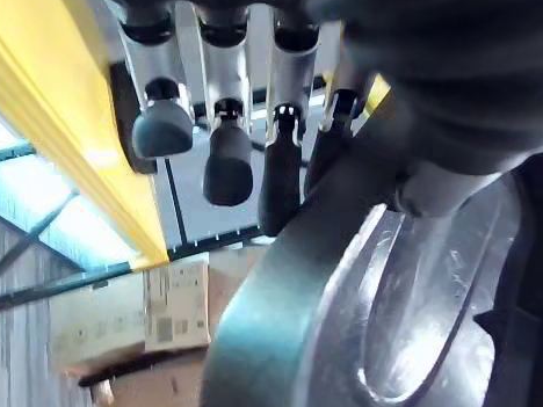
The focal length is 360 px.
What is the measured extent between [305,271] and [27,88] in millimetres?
360

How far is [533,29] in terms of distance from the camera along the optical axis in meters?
0.06

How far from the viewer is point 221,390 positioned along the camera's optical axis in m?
0.10

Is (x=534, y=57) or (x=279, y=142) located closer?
(x=534, y=57)

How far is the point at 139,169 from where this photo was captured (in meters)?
0.75

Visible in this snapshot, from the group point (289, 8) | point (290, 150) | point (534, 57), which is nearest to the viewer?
point (534, 57)

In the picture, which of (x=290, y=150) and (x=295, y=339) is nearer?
(x=295, y=339)

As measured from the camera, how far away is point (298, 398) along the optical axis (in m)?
0.10

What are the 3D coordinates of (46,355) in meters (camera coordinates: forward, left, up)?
(1.442, 0.936, -0.634)

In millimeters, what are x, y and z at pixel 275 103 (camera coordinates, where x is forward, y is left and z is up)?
(145, -1, 40)

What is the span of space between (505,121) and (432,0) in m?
0.03

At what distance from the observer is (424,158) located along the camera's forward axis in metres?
0.10

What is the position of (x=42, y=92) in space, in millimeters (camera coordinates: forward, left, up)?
(365, 236, 115)

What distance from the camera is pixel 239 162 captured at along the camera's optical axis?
0.14 m

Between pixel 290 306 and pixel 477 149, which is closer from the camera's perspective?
pixel 477 149

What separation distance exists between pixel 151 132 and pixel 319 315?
8.3cm

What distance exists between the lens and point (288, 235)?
0.379 ft

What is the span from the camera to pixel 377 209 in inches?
4.85

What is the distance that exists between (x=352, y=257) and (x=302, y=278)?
0.062 ft

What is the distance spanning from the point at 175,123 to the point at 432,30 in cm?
8.7

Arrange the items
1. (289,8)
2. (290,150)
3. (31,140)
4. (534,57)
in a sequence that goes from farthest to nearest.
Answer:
(31,140), (290,150), (289,8), (534,57)

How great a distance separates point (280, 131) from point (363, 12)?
73mm

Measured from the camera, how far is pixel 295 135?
143mm
